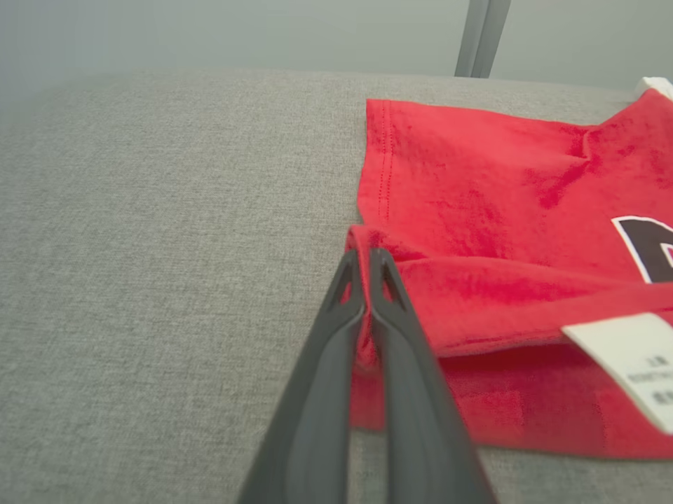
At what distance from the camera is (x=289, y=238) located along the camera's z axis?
0.172 meters

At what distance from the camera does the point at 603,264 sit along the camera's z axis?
153 mm

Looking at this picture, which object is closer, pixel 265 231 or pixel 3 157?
pixel 265 231

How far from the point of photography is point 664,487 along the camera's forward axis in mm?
102

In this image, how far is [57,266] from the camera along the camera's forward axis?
16.6 centimetres

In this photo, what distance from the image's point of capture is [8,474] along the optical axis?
0.373 ft

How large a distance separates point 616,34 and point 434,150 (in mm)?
650

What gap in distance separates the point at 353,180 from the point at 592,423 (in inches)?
6.17

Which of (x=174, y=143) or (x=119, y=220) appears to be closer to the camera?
(x=119, y=220)

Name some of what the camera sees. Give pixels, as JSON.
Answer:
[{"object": "white care label", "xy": [664, 371]}]

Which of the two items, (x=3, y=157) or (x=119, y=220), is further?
(x=3, y=157)

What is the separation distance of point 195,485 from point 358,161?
0.177 m

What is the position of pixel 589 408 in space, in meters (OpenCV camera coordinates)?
(0.090, 0.056, 0.115)

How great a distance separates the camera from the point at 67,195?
0.200m

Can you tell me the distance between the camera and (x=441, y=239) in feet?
0.544

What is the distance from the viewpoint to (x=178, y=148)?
22.8 cm

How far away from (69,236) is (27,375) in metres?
0.074

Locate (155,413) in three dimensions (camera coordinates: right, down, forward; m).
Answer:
(-0.065, 0.058, 0.124)
